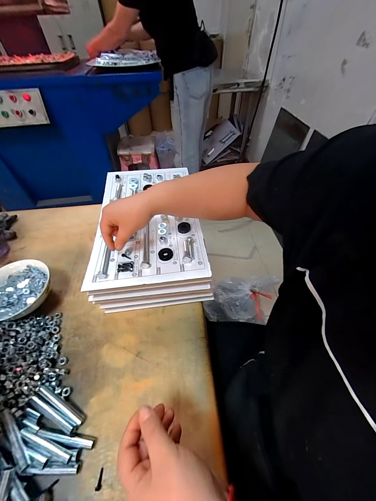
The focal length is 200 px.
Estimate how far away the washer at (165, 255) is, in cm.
40.8
